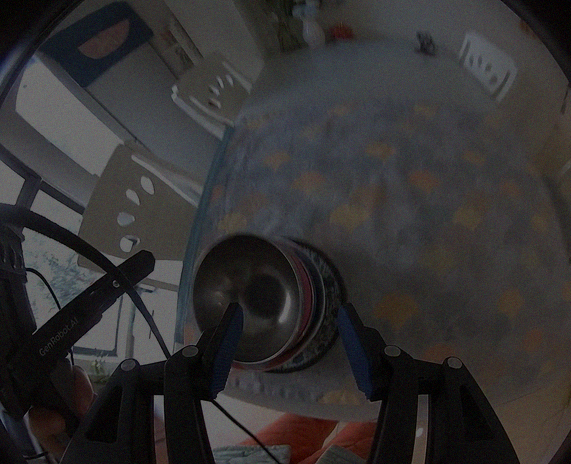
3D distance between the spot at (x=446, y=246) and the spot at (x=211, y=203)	405 millimetres
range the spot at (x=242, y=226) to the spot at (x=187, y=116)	1100 millimetres
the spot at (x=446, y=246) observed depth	248 millimetres
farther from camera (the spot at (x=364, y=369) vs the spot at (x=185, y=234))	the spot at (x=185, y=234)
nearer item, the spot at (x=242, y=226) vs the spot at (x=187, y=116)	the spot at (x=242, y=226)
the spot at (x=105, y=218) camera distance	382 millimetres
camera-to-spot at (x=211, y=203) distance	396 millimetres
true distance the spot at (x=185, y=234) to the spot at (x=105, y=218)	243 millimetres
